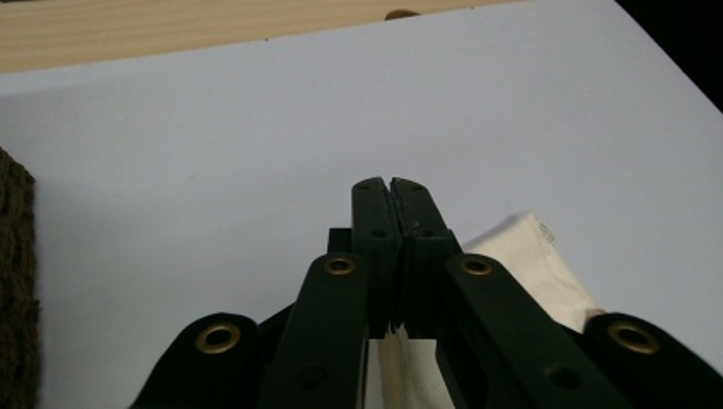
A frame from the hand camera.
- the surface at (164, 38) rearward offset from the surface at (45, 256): 11 centimetres
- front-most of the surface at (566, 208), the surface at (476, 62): the surface at (566, 208)
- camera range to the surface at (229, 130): 25 centimetres
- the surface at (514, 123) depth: 30 centimetres
